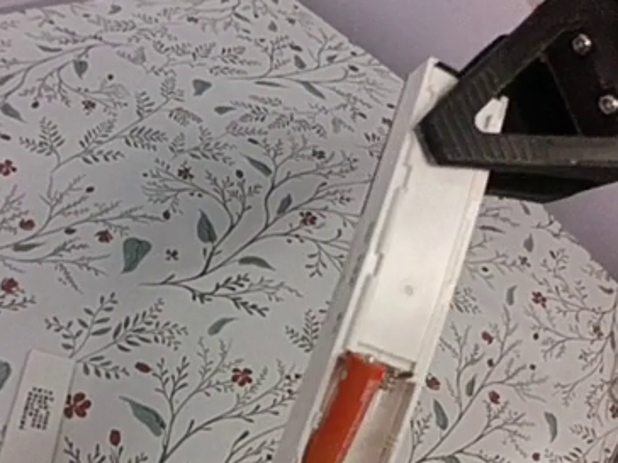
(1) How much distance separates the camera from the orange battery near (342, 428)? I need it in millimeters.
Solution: 145
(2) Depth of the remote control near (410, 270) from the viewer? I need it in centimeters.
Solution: 15.7
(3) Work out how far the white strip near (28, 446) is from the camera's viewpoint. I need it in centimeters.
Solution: 26.6
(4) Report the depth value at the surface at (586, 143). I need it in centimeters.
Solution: 16.3
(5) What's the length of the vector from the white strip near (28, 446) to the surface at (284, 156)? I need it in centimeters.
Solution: 33.3
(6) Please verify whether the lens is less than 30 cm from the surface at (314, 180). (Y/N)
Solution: N
